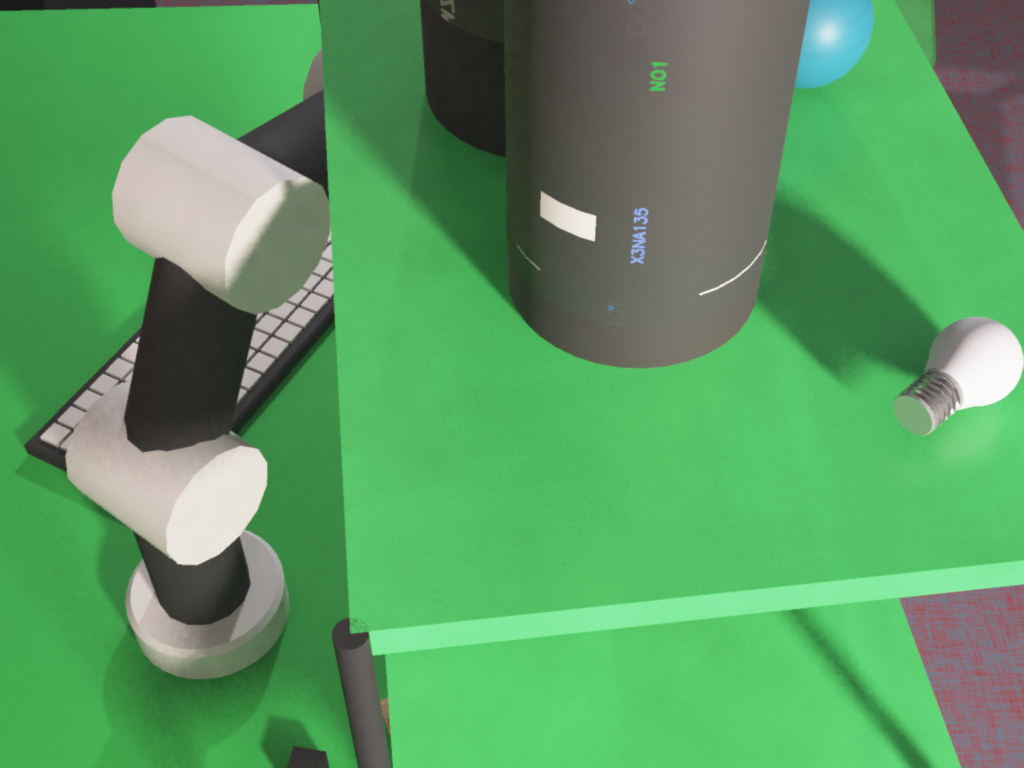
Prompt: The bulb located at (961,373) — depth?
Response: 32.2 centimetres

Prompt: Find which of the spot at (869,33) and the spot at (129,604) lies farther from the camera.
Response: The spot at (129,604)

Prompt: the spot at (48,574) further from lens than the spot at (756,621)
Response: Yes

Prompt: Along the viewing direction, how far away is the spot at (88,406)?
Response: 104.2 centimetres

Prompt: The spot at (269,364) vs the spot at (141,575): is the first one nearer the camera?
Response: No

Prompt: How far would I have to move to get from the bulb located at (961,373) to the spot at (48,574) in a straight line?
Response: 78.4 centimetres

